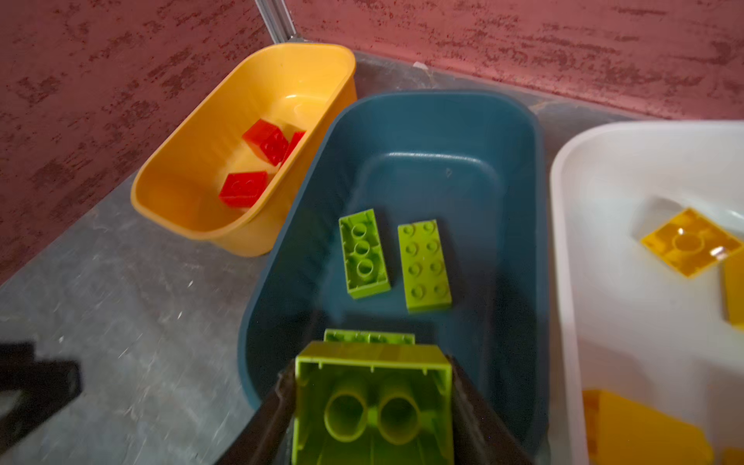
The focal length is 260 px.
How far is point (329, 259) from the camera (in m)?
0.23
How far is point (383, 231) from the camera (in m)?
0.24
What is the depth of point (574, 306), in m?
0.18
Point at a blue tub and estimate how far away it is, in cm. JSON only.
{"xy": [422, 155], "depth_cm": 26.8}
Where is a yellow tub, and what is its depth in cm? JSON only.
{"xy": [290, 86], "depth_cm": 36.1}
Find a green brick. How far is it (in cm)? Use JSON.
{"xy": [422, 257], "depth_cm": 20.2}
